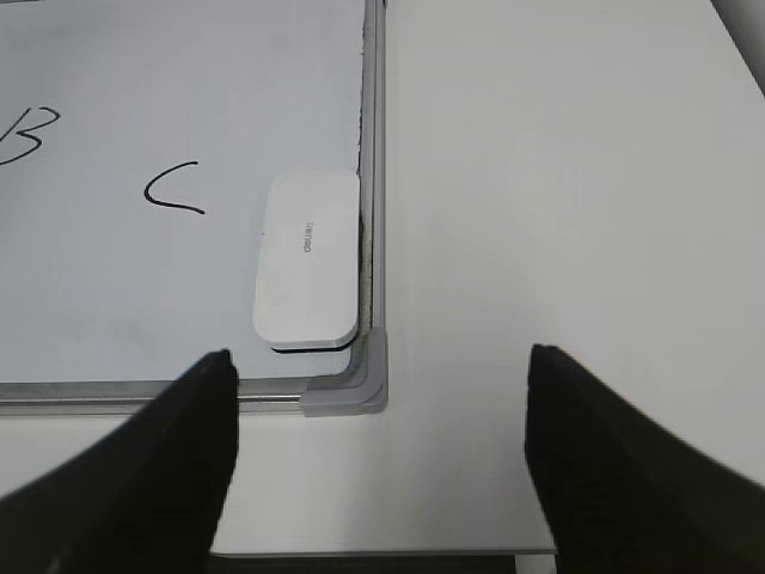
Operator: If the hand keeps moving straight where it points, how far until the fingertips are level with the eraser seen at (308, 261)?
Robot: 23.0 cm
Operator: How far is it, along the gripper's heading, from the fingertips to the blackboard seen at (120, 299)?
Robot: 25.2 cm
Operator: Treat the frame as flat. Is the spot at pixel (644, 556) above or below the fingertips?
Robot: below
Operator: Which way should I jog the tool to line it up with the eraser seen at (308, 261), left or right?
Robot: left
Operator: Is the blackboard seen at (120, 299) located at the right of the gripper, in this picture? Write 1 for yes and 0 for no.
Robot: 0
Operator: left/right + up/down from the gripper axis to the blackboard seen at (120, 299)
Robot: left: 16.8 cm / down: 10.9 cm
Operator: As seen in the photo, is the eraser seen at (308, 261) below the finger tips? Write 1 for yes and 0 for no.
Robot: 0
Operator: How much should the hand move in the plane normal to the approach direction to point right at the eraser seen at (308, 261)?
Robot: left: 3.9 cm / down: 7.3 cm
